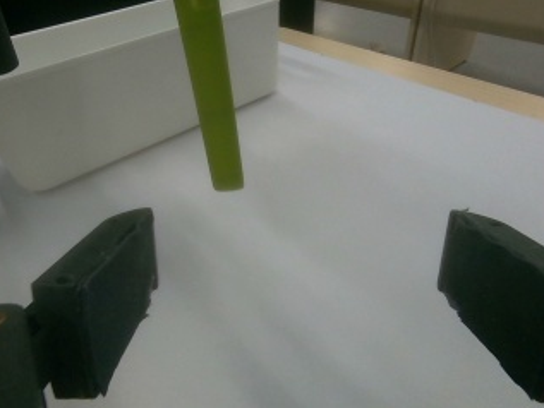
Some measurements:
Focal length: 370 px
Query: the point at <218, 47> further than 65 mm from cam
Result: Yes
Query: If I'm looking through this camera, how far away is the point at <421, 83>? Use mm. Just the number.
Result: 444
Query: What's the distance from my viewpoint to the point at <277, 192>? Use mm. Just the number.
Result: 282
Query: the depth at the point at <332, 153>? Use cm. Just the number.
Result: 31.6
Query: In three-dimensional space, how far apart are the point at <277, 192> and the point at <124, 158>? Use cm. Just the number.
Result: 14.4
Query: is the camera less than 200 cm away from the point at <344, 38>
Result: No
